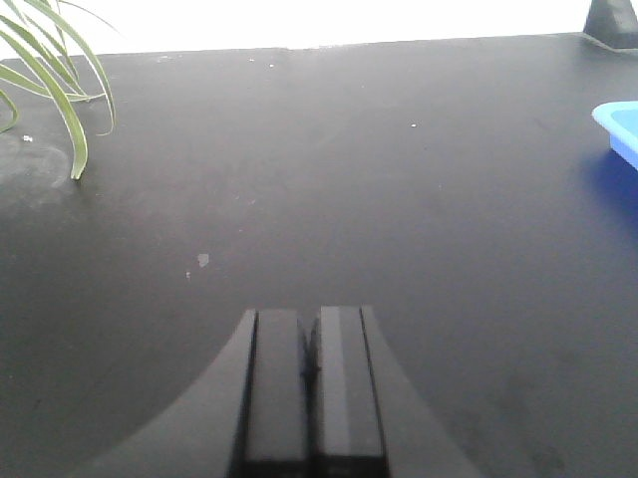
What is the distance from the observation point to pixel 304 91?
0.609 meters

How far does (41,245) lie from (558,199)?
0.405 metres

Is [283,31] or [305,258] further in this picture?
[283,31]

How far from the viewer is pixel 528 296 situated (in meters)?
0.310

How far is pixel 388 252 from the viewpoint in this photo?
350 mm

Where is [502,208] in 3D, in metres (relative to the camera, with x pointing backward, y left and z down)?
(-0.389, -0.151, -0.008)

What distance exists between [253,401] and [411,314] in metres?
0.228

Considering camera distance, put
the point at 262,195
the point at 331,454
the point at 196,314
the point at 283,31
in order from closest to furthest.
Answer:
1. the point at 331,454
2. the point at 196,314
3. the point at 262,195
4. the point at 283,31

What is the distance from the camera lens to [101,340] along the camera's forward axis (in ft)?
0.957

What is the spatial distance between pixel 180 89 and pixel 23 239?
312mm

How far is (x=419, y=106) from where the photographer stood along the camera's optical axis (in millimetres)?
558

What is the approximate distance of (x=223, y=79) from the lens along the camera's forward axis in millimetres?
649

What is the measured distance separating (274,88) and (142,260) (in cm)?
34.0

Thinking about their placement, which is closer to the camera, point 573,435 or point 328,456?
point 328,456

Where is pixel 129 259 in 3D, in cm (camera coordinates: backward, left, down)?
(-35.2, 13.1, 2.9)

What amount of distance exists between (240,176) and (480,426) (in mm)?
288

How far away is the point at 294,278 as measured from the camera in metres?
0.332

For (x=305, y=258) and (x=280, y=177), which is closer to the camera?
(x=305, y=258)

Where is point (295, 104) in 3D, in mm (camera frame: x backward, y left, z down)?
(-575, 19, -135)

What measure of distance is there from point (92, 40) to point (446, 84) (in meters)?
0.526

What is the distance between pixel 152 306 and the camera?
31.4 centimetres

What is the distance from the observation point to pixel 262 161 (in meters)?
0.466

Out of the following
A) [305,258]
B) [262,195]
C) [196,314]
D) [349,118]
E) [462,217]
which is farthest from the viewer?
[349,118]
